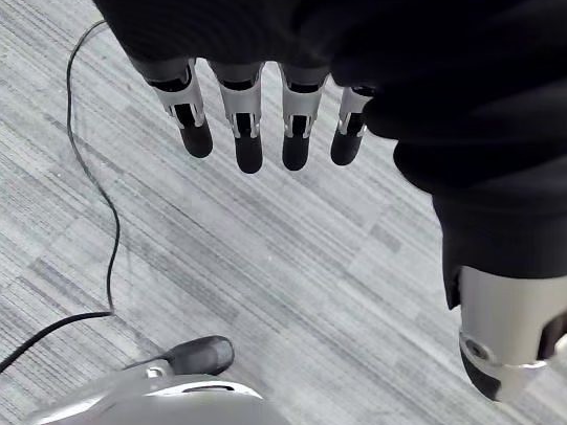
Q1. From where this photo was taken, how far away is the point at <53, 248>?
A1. 23.1 inches.

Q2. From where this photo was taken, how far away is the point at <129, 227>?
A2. 23.6 inches.

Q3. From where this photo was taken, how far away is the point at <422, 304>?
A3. 24.6 inches.

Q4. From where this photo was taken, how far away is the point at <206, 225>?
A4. 24.3 inches.

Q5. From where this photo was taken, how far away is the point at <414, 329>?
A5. 24.0 inches.

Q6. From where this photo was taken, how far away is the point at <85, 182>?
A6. 24.3 inches.

